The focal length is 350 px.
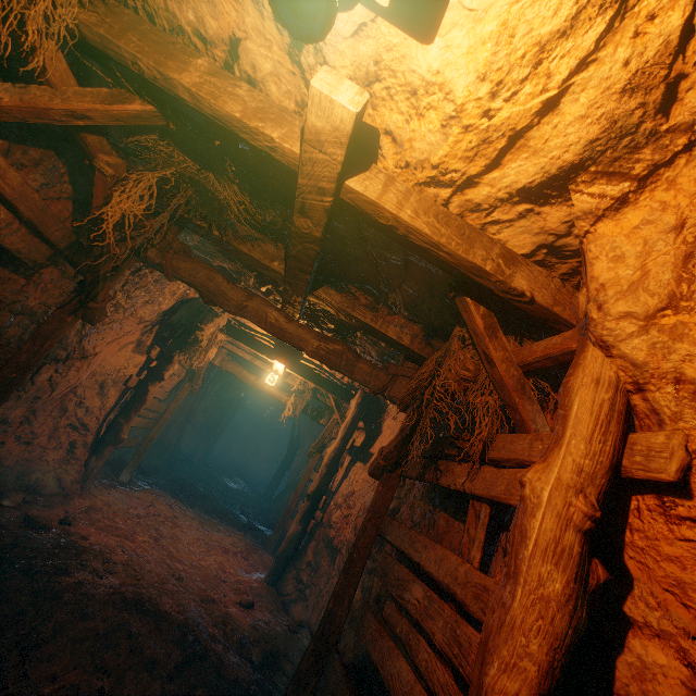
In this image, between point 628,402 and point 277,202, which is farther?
point 277,202

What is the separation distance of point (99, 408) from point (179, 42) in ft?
20.9

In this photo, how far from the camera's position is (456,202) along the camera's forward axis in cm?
243

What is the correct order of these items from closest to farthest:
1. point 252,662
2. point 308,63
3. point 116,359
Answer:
point 308,63
point 252,662
point 116,359

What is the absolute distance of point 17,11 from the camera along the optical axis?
1.91 metres

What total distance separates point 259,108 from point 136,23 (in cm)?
93

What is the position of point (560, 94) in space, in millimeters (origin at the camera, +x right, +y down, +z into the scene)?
(1039, -1241, 1701)

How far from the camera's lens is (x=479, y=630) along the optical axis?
7.70 feet

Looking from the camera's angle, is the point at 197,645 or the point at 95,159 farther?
the point at 197,645

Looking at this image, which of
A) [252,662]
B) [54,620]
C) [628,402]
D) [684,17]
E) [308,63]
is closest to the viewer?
[684,17]

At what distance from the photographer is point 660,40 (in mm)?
1479

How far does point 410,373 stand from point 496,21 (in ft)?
11.1

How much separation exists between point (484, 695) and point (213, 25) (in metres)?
4.00

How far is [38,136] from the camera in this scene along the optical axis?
10.6 ft

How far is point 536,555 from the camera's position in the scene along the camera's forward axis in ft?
5.36

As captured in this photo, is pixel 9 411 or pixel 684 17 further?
pixel 9 411

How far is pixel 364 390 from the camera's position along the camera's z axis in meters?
8.09

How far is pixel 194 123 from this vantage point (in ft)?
9.93

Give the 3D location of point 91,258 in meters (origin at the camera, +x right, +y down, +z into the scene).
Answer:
(-2.66, -0.93, 3.61)

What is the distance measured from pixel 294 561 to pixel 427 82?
7.74 meters

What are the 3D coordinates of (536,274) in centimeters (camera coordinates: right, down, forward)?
(134, -52, 248)

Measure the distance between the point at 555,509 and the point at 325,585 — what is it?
18.9 ft

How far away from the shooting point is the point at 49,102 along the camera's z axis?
8.10ft
